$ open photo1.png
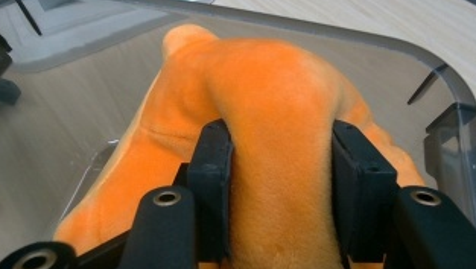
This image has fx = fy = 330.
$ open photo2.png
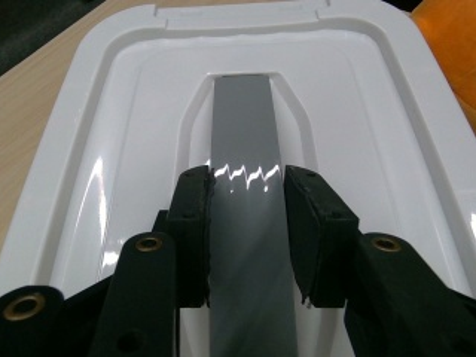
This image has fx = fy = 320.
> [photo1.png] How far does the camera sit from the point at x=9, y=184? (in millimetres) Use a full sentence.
Measured from the camera, the point at x=9, y=184 is 254 mm away.
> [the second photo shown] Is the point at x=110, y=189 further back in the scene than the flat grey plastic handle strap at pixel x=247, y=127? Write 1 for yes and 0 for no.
1
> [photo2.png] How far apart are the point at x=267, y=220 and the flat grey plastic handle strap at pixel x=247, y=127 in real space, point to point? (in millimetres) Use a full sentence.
The distance separating the point at x=267, y=220 and the flat grey plastic handle strap at pixel x=247, y=127 is roughly 49 mm.
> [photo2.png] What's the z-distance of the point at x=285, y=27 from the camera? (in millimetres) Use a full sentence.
The photo places the point at x=285, y=27 at a depth of 209 mm.
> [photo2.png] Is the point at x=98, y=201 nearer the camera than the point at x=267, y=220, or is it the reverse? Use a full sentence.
Between the point at x=98, y=201 and the point at x=267, y=220, the one that comes first in depth is the point at x=267, y=220.
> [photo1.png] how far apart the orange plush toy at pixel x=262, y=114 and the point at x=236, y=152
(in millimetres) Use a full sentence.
The orange plush toy at pixel x=262, y=114 and the point at x=236, y=152 sit about 12 mm from each other.
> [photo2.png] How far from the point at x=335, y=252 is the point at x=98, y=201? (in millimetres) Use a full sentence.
A string stretched from the point at x=98, y=201 to the point at x=335, y=252 would measure 128 mm.
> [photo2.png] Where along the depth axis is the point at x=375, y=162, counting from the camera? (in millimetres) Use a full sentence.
The z-distance from the camera to the point at x=375, y=162 is 168 mm.
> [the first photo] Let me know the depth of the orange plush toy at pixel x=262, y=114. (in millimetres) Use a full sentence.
The estimated depth of the orange plush toy at pixel x=262, y=114 from the camera is 90 mm.
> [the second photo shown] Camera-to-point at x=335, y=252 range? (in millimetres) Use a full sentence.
Seen from the camera, the point at x=335, y=252 lies at a depth of 79 mm.
